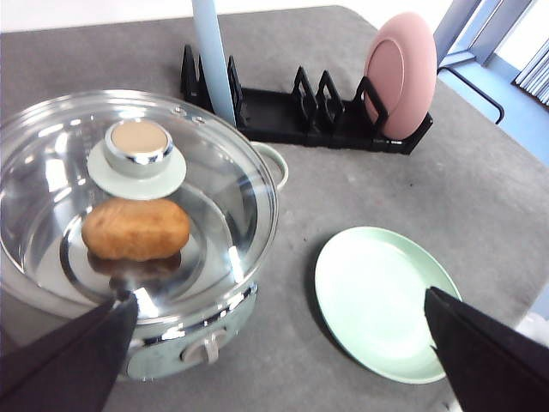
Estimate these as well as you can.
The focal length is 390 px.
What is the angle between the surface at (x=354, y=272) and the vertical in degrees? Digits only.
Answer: 89
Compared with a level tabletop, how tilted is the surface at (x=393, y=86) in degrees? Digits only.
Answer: 78
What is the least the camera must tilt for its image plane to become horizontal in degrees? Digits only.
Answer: 42
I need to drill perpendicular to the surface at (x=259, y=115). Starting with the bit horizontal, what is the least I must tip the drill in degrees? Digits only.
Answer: 89
